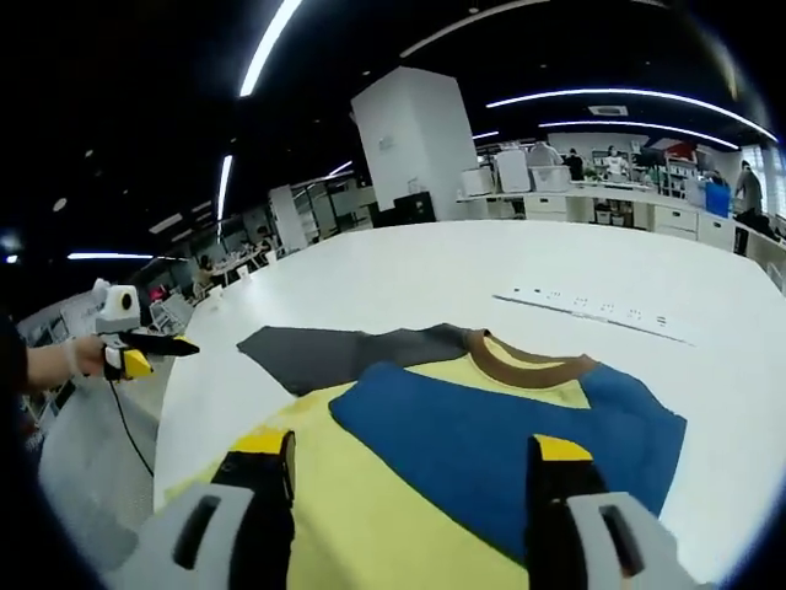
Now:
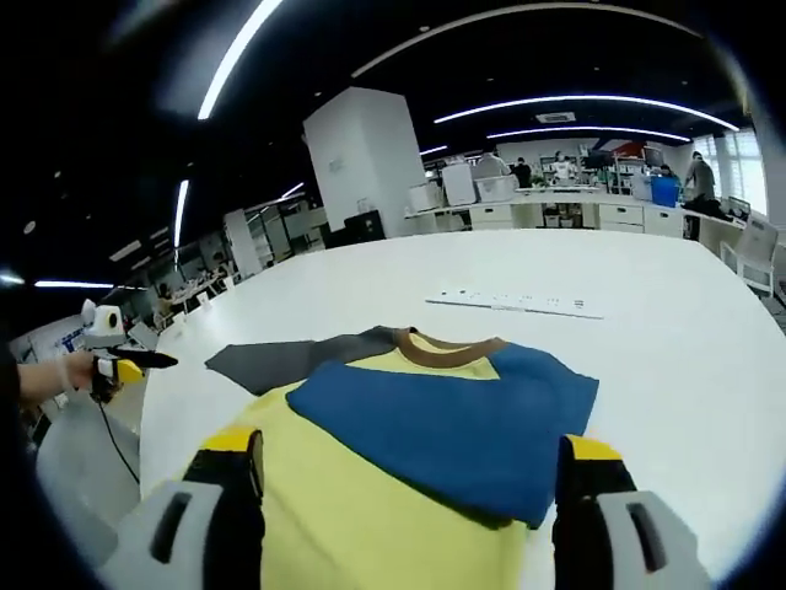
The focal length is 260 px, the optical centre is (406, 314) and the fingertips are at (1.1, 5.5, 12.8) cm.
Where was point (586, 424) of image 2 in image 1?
[674, 473]
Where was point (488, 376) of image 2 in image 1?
[577, 404]
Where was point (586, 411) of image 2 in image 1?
[675, 456]
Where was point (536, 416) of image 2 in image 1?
[629, 460]
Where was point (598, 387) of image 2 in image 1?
[686, 428]
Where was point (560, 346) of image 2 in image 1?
[647, 370]
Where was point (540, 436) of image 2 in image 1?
[631, 485]
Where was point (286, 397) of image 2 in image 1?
[330, 406]
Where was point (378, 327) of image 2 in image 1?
[445, 325]
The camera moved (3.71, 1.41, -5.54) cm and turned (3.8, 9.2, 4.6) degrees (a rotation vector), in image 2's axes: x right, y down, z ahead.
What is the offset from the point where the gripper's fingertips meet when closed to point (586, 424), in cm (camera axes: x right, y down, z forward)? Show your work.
Same point in image 1: (674, 473)
Lens distortion: too large to triangulate
Estimated depth ≈ 15.4 cm
Right of the camera ≈ 14.1 cm
Down from the camera ≈ 8.6 cm
Offset = (right, down, depth) − fingertips = (14.1, 8.6, 15.4) − (1.1, 5.5, 12.8) = (13.0, 3.1, 2.6) cm
Between the fingers? no
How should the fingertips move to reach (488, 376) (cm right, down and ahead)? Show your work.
Same point in image 1: (577, 404)
Lens distortion: too large to triangulate
Estimated depth ≈ 23.9 cm
Right of the camera ≈ 7.9 cm
Down from the camera ≈ 6.0 cm
Offset = (right, down, depth) − fingertips = (7.9, 6.0, 23.9) − (1.1, 5.5, 12.8) = (6.8, 0.5, 11.1) cm
Between the fingers? no
